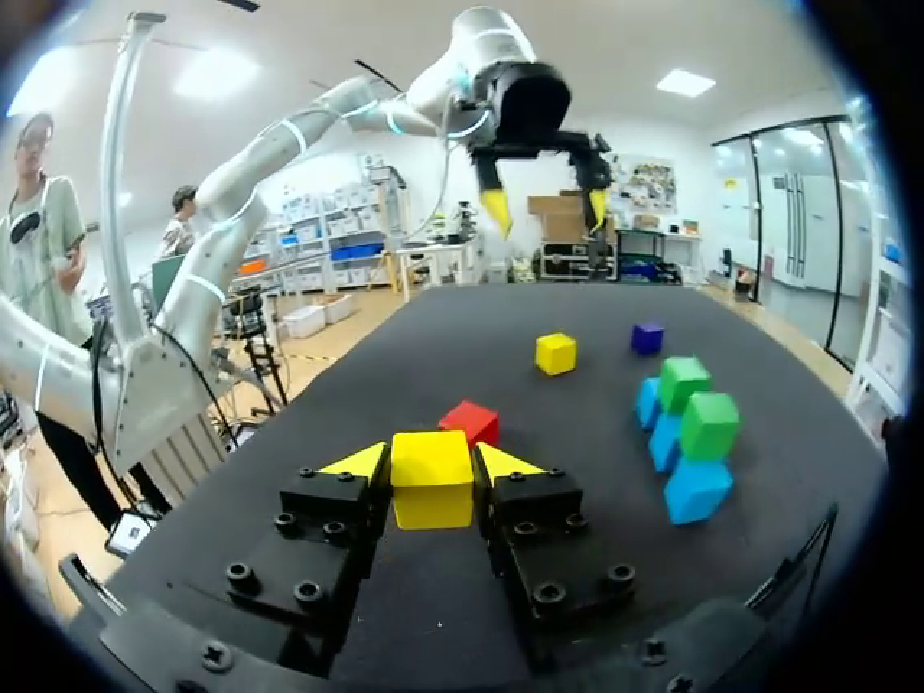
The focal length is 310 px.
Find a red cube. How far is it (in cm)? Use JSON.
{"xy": [480, 422], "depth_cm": 19.4}
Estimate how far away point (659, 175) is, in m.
3.135
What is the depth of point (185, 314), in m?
0.401
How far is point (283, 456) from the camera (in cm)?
21.1
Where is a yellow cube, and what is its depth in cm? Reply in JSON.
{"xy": [430, 462], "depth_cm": 10.6}
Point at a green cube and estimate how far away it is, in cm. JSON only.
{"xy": [685, 376], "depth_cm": 15.1}
